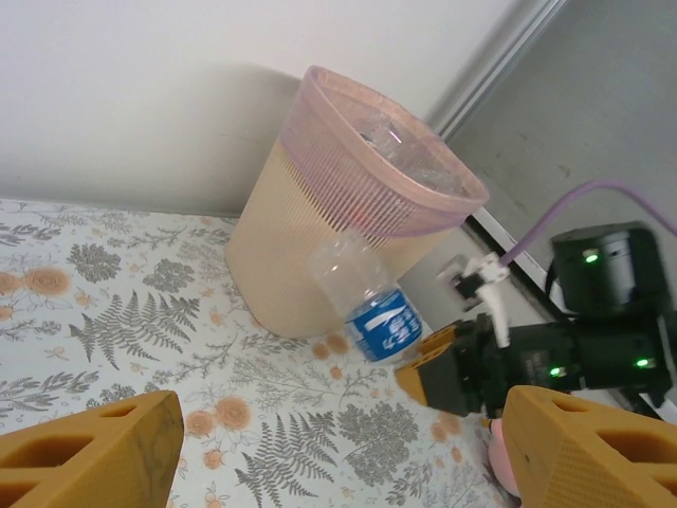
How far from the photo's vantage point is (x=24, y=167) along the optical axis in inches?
20.74

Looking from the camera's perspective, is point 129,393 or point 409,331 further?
point 129,393

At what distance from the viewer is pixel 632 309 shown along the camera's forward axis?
29.7cm

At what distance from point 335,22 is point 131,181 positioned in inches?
14.95

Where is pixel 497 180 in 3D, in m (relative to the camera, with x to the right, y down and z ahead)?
(0.332, -0.150, 0.842)

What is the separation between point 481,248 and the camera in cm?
89.0

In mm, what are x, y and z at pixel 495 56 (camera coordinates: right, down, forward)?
(307, -376, 785)

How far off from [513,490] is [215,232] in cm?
58.9

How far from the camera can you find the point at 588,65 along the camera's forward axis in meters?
0.72

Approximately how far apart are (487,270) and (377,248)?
14.9cm

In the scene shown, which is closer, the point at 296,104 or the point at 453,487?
the point at 296,104

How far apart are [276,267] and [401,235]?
6.62 inches

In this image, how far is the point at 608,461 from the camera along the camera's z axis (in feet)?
0.20

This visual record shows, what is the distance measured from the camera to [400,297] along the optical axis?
1.272ft

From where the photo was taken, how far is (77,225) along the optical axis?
531mm

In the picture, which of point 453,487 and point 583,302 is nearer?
point 583,302

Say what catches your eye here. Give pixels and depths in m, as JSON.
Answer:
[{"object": "bin", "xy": [277, 249], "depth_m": 0.524}]

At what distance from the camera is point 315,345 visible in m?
0.62
